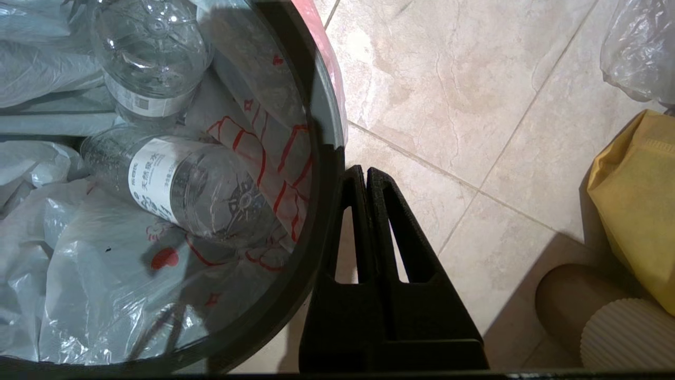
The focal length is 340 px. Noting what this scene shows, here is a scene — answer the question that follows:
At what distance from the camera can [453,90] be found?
447mm

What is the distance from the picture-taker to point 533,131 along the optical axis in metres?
0.488

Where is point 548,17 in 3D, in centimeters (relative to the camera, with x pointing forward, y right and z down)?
(43.4, 27.4, -22.4)

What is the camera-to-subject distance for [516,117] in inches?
18.73

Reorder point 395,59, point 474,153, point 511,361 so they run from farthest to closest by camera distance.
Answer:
point 511,361 > point 474,153 > point 395,59

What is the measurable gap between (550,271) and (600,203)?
14.7 cm

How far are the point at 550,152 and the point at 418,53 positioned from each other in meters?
0.263

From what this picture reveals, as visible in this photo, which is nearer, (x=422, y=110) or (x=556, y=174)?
(x=422, y=110)

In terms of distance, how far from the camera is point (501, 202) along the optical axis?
52.0cm

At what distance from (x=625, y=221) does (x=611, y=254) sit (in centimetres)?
15.8

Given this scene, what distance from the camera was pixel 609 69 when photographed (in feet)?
1.529

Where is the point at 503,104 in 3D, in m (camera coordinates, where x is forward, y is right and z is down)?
(0.466, 0.230, -0.119)

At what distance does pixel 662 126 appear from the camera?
0.464m

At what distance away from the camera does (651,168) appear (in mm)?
455

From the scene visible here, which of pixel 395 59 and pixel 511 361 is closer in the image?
pixel 395 59

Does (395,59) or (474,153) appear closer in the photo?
(395,59)

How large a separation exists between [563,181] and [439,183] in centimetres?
21.2

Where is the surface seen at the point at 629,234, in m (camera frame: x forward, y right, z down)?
(0.478, 0.420, 0.065)

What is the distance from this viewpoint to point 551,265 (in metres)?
0.581

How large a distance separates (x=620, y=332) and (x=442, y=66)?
43.7 cm

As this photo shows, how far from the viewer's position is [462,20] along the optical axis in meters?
0.417

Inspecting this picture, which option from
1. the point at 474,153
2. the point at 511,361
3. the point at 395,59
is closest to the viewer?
the point at 395,59

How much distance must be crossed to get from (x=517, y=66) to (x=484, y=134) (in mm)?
97
